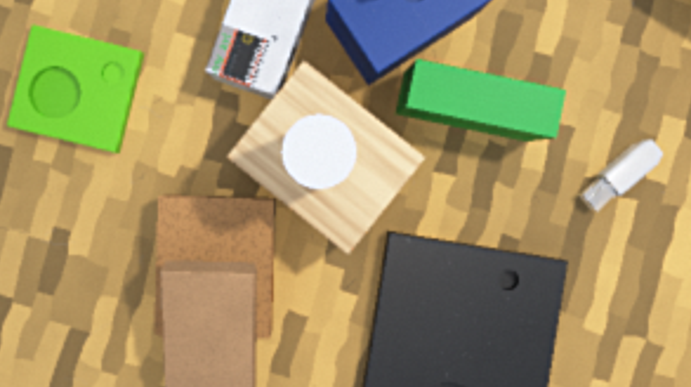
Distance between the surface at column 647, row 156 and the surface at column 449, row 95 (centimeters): 12.5 centimetres
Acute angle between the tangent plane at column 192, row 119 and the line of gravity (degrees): 90°
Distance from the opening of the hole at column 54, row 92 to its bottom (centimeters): 0.7 centimetres
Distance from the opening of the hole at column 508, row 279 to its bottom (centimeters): 0.6 centimetres
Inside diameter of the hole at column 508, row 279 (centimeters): 1.1 centimetres
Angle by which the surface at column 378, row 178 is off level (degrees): 0°
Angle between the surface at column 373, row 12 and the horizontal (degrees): 0°
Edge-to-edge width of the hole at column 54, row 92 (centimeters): 2.9 centimetres
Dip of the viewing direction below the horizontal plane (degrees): 87°
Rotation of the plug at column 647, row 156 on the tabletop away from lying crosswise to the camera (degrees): 40°
